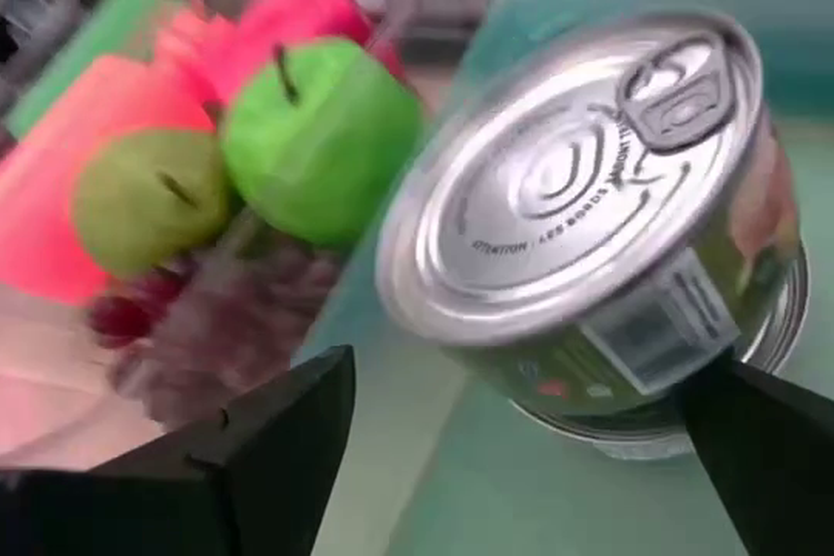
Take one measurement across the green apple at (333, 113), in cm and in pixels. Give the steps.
Physical size ≈ 7.2 cm
Endpoints: (264, 218), (371, 57)
Size in the image = √((371 - 264)² + (218 - 57)²) = 193 px
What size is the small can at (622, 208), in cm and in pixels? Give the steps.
Physical size ≈ 6.6 cm
Endpoints: (431, 338), (766, 111)
Size in the image = √((766 - 431)² + (338 - 111)²) = 405 px
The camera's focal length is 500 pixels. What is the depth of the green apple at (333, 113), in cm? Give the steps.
Distance from the camera = focal length × physical size / size in the image = 500 × 7.2 / 193 = 18.7 cm
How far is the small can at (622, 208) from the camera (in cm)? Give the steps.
Distance from the camera = focal length × physical size / size in the image = 500 × 6.6 / 405 = 8.1 cm
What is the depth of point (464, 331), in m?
0.09
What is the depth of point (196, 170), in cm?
19.6
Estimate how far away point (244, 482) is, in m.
0.06
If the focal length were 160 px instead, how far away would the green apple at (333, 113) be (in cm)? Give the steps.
Distance from the camera = focal length × physical size / size in the image = 160 × 7.2 / 193 = 6.0 cm
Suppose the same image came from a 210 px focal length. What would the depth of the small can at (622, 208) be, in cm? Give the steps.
Distance from the camera = focal length × physical size / size in the image = 210 × 6.6 / 405 = 3.4 cm
